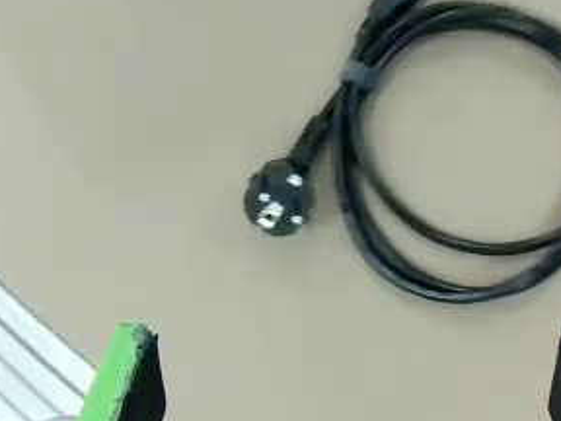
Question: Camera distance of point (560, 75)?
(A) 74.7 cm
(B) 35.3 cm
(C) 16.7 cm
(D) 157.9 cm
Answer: B

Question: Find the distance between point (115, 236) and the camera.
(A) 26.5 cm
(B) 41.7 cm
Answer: B

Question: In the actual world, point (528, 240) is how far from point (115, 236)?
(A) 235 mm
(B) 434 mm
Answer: A

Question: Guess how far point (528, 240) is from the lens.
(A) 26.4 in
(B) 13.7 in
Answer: B

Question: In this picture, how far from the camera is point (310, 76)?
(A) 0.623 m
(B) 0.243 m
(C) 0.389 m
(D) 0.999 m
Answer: C

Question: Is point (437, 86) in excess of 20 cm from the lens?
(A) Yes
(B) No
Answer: A

